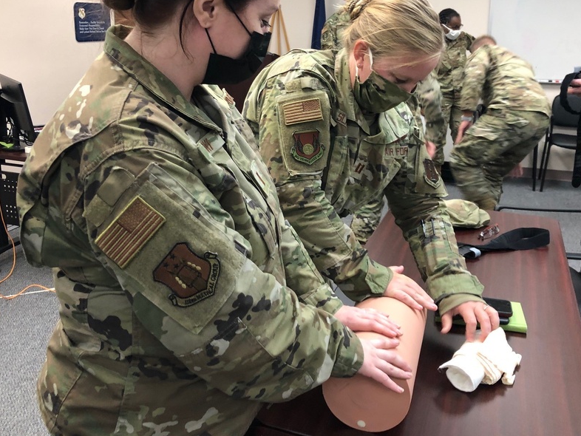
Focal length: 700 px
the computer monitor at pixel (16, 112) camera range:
3.7 m
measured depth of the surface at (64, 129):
1.6 m
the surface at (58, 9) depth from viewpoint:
4.6 m
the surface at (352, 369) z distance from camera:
1.7 m
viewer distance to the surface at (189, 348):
1.6 m
